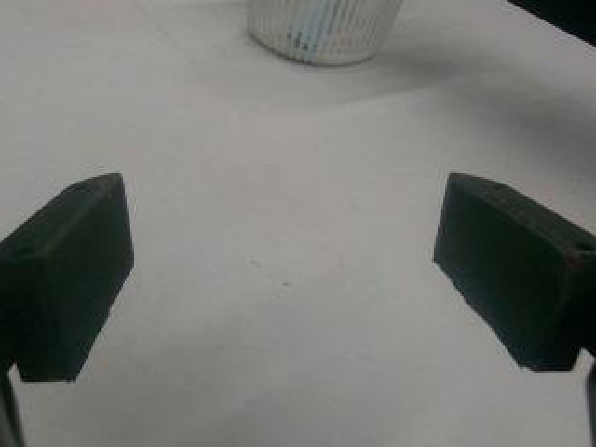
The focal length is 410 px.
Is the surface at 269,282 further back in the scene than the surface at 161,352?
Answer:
yes
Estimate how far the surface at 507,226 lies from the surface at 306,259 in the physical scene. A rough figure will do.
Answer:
5 inches
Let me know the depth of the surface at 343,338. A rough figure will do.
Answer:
7 inches
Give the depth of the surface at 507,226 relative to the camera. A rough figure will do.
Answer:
3 inches
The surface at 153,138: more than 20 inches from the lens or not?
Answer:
no
